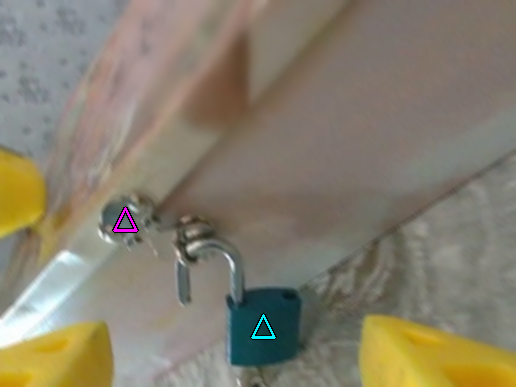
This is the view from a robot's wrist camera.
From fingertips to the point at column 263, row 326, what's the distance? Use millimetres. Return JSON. {"estimate_mm": 50}
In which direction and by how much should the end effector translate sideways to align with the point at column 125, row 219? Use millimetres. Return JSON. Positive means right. {"right_mm": -29}
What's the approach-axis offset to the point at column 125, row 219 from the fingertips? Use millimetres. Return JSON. {"estimate_mm": 37}
